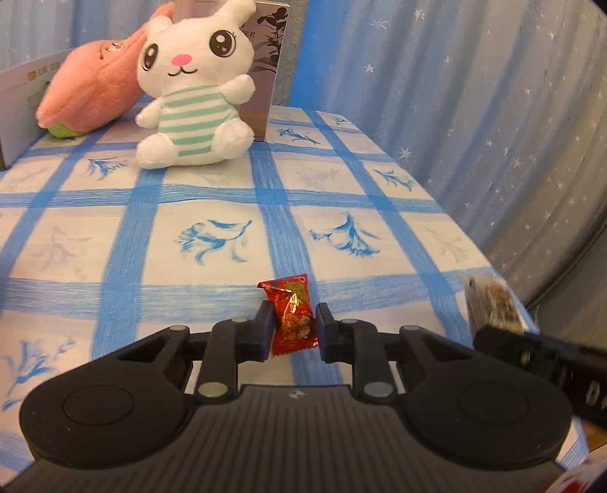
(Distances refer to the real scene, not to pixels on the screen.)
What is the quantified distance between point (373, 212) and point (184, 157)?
0.193 m

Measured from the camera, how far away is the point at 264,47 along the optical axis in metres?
0.270

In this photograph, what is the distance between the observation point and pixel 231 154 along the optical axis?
0.845ft

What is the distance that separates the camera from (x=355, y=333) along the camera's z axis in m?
0.093

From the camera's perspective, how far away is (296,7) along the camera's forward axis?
38.1 centimetres

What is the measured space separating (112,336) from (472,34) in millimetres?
706

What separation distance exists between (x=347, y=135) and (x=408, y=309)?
33.6 centimetres

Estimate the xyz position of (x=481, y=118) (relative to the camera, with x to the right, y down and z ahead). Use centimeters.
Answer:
(39.4, -25.9, 46.6)

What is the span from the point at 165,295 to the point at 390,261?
175mm

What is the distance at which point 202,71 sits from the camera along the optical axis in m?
0.213

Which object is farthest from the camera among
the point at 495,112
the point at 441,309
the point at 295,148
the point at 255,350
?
the point at 495,112

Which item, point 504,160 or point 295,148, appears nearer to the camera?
point 295,148

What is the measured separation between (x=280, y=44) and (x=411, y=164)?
0.430m

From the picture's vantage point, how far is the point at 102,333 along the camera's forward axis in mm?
131

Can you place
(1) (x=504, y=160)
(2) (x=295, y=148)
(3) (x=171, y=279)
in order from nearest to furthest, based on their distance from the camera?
(3) (x=171, y=279), (2) (x=295, y=148), (1) (x=504, y=160)

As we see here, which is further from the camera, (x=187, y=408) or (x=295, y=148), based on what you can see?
(x=295, y=148)

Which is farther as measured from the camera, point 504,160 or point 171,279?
point 504,160

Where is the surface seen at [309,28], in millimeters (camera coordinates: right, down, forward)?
(26, -405, 433)

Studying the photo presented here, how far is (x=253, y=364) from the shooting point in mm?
144

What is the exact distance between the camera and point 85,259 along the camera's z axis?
0.162 metres

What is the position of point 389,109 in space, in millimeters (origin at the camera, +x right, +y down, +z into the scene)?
(193, -269, 517)

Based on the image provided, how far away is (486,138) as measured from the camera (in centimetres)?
54.9

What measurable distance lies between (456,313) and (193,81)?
0.996 ft
